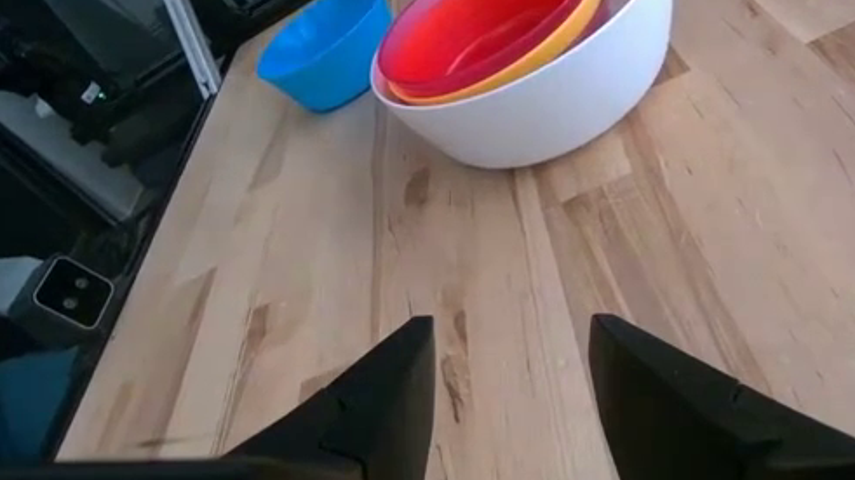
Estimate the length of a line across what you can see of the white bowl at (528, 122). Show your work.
Actual size ≈ 12.4 cm
Edges: (419, 133), (671, 2)
Apparent size = √((671 - 419)² + (133 - 2)²) = 284 px
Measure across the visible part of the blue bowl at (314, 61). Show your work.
Actual size ≈ 10.0 cm
Edges: (287, 93), (385, 3)
Apparent size = √((385 - 287)² + (93 - 3)²) = 133 px
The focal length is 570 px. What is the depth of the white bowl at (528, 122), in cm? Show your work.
Depth = focal length · actual size / apparent size = 570 · 12.4 / 284 = 24.9 cm
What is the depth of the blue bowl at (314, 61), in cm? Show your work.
Depth = focal length · actual size / apparent size = 570 · 10.0 / 133 = 42.9 cm
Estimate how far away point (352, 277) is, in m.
0.301
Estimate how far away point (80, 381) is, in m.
0.373
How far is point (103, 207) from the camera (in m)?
2.358
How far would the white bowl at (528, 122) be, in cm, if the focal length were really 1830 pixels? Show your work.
Depth = focal length · actual size / apparent size = 1830 · 12.4 / 284 = 79.9 cm
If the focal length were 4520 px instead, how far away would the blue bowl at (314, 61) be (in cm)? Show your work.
Depth = focal length · actual size / apparent size = 4520 · 10.0 / 133 = 339.8 cm
